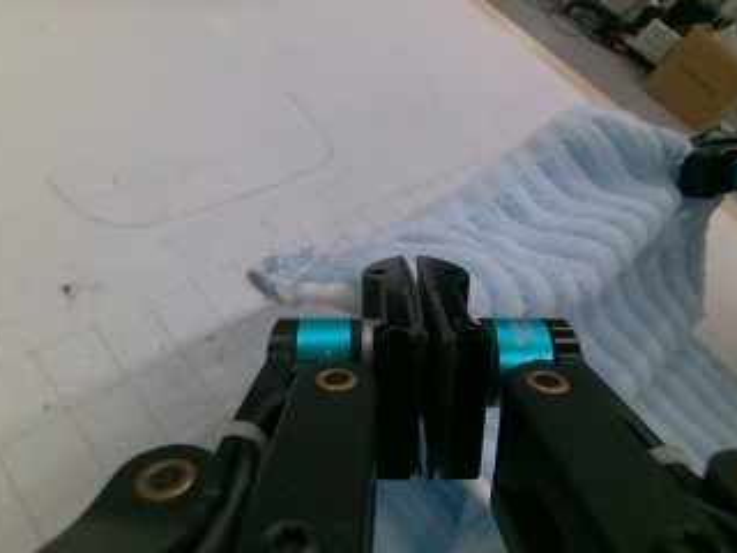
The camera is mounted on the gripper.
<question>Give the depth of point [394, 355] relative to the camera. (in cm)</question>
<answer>about 8cm</answer>
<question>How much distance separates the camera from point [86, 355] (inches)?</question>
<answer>about 6in</answer>
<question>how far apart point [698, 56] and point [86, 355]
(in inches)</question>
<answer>about 129in</answer>
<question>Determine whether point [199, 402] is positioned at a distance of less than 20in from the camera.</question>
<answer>yep</answer>
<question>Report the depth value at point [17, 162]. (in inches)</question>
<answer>about 8in</answer>
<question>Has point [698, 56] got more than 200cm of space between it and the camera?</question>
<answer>yep</answer>
